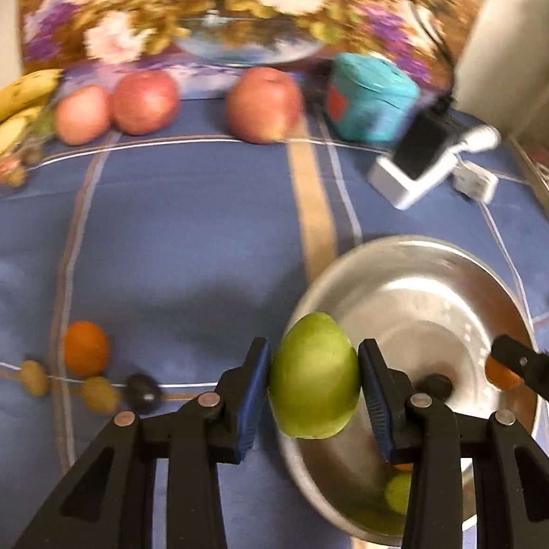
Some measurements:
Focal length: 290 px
Query: the green fruit, width
[A] 1.7 cm
[B] 0.9 cm
[C] 6.5 cm
[D] 3.4 cm
Result: D
Query: Tell me how far into the scene the blue cloth sits, measured from the camera.
[A] 45.4 cm
[B] 20.7 cm
Result: B
Query: Camera distance of the green fruit?
[A] 5.2 cm
[B] 30.3 cm
[C] 16.9 cm
[D] 9.4 cm
Result: D
